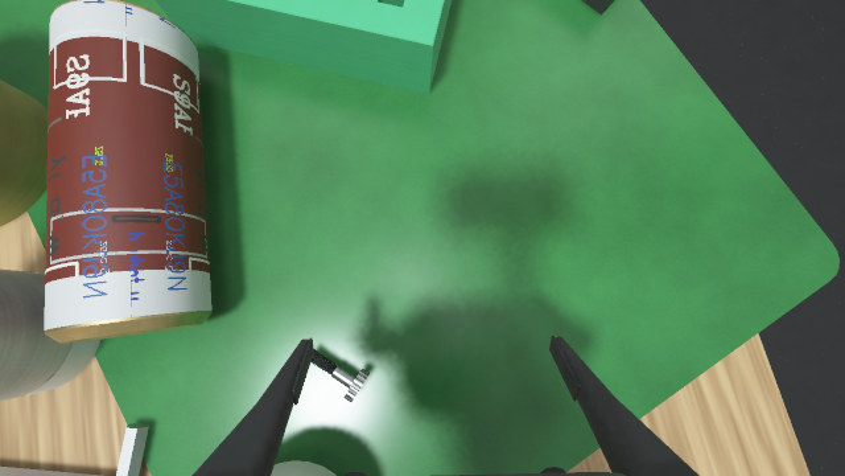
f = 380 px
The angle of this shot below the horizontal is 80 degrees.
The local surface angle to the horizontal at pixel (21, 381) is 90 degrees.
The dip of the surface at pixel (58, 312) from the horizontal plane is 19 degrees.
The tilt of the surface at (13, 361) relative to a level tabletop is 90 degrees.
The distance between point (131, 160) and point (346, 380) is 121 millimetres.
